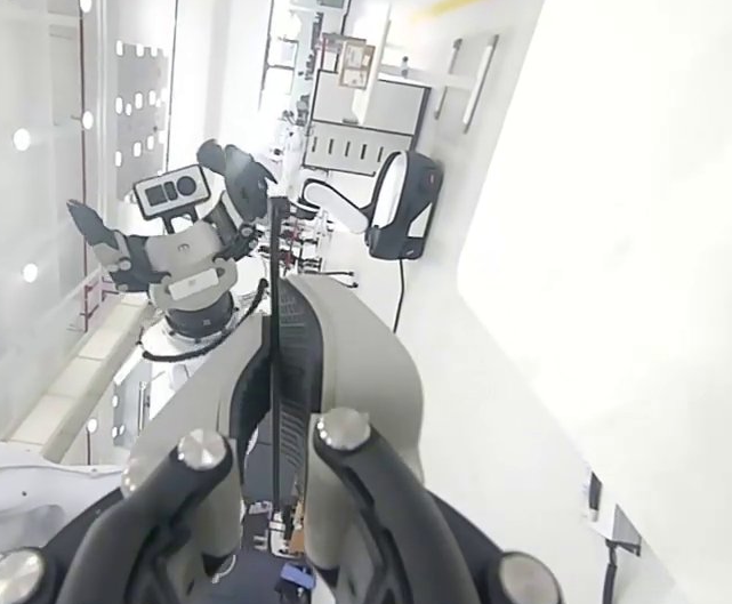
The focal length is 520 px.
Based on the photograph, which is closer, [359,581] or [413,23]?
[359,581]

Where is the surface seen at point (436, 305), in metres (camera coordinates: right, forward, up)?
(0.364, 3.044, -0.024)

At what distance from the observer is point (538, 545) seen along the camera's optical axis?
1684mm

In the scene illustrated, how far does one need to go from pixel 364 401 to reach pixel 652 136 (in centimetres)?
43.8

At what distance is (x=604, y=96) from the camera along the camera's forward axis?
52.1 cm

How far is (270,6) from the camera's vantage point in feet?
21.616

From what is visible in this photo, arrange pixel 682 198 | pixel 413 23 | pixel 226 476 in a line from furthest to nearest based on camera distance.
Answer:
pixel 413 23, pixel 682 198, pixel 226 476

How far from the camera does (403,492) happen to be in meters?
0.079

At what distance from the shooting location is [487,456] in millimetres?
2124

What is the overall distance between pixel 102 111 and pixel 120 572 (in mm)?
8422

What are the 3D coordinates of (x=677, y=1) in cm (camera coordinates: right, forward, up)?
(23.3, 44.9, 23.2)

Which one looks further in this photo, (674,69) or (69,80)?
(69,80)

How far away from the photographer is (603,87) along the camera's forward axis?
0.524 m

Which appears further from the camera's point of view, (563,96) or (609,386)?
(563,96)

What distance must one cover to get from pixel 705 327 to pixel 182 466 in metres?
0.373

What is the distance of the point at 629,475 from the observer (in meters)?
0.403

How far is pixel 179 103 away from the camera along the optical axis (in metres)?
7.053

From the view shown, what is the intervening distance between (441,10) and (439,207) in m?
1.580

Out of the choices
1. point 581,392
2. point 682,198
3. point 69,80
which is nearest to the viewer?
point 682,198

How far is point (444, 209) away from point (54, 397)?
6347 mm

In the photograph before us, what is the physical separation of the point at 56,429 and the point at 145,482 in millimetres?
7654

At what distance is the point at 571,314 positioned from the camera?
1.656 ft

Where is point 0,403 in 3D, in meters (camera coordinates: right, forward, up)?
(-4.775, 5.828, -1.338)
